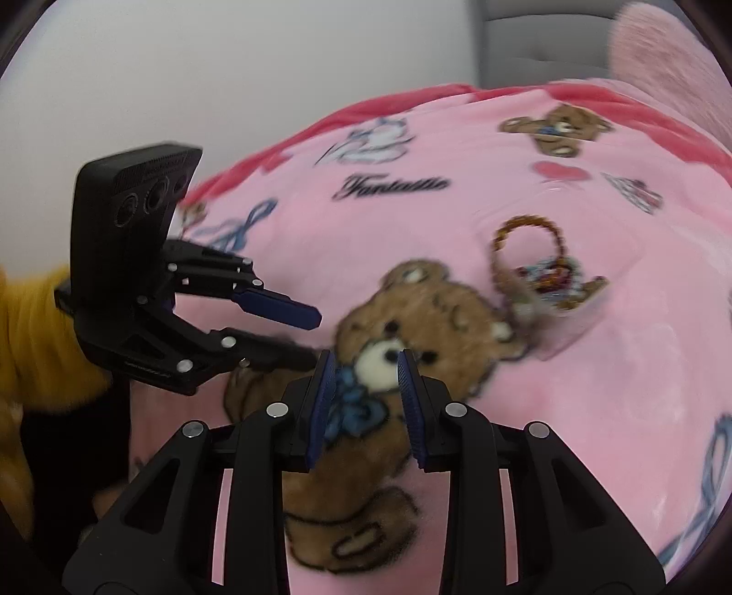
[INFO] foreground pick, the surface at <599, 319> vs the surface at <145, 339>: surface at <145, 339>
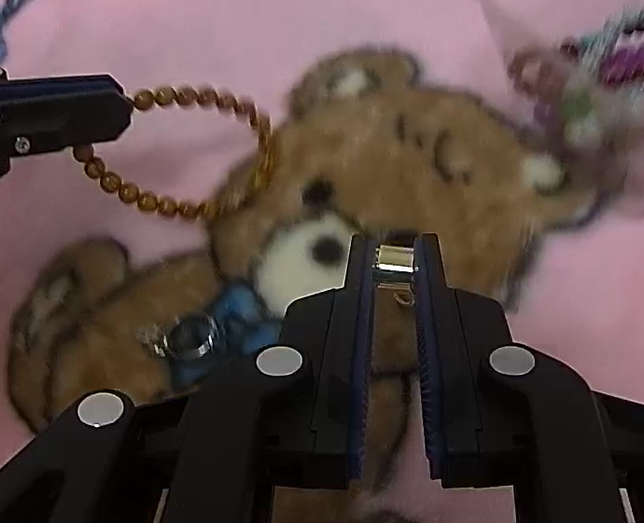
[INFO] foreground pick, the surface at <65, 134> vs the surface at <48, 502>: surface at <48, 502>
